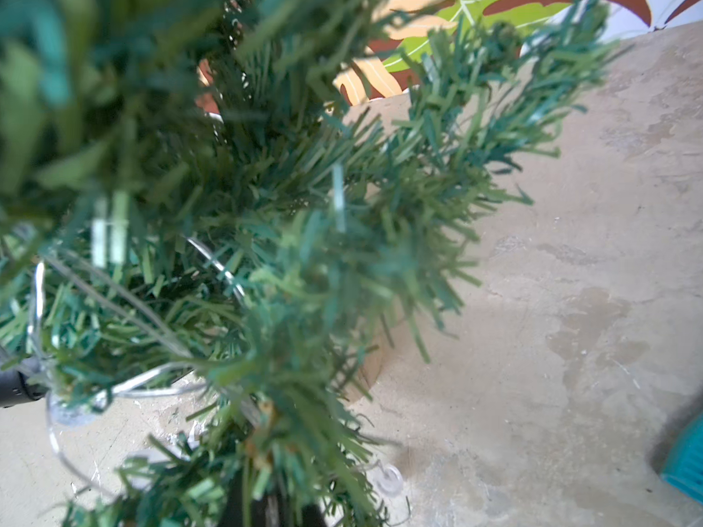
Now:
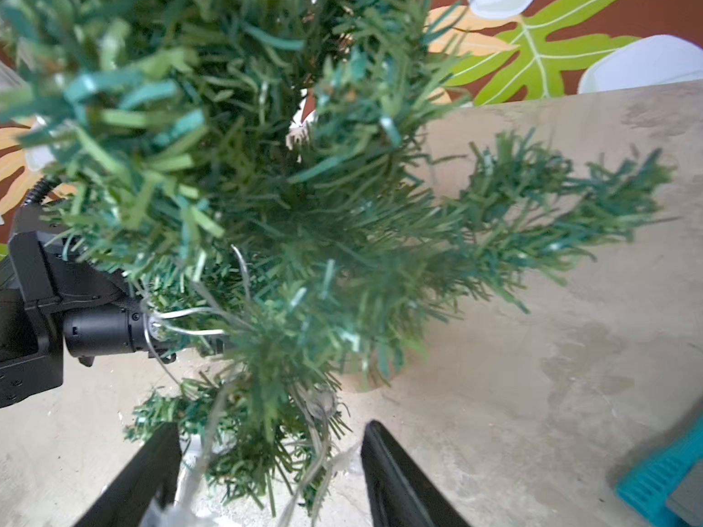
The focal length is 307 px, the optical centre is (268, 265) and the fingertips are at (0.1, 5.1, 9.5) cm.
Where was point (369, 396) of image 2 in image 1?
[368, 411]
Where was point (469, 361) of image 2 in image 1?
[469, 350]
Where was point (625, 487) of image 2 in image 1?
[673, 470]
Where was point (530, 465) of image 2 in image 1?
[561, 462]
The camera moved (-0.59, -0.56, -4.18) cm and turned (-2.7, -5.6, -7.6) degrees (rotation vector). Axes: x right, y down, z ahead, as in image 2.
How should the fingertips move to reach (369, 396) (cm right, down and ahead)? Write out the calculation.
Same point in image 1: (368, 411)
Lens distortion: small
With the camera's turn undone = (368, 411) rotated by (2.7, 5.6, 7.6) degrees = (380, 412)
Parallax in y = 412 - 396 = 16 px
Pixels from centre = 412 - 265 = 147 px
Depth = (focal length · move down - pixels from centre · move ahead) / parallax = (307 · (-0.56) - 147 · (-4.18)) / 16 = (-171.92 - (-614.46)) / 16 = 442.54 / 16 = 27.7 cm
Right of the camera ≈ 9.1 cm
Down from the camera ≈ 11.0 cm
From the fingertips = (right, down, depth) - fingertips = (9.1, 11.0, 27.7) - (0.1, 5.1, 9.5) = (9.0, 5.9, 18.2) cm
Between the fingers? no
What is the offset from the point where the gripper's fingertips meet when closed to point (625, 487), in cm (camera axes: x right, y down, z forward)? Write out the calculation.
Same point in image 1: (673, 470)
Lens distortion: small
With the camera's turn undone = (673, 470) rotated by (2.7, 5.6, 7.6) degrees = (714, 535)
Parallax in x = 714 - 625 = 89 px
Pixels from centre = 714 - 268 = 446 px
Depth = (focal length · move right - pixels from centre · move ahead) / parallax = (307 · (-0.59) - 446 · (-4.18)) / 89 = (-181.13 - (-1864.28)) / 89 = 1683.15 / 89 = 18.9 cm
Right of the camera ≈ 22.1 cm
Down from the camera ≈ 12.8 cm
From the fingertips = (right, down, depth) - fingertips = (22.1, 12.8, 18.9) - (0.1, 5.1, 9.5) = (22.0, 7.7, 9.4) cm
Between the fingers? no
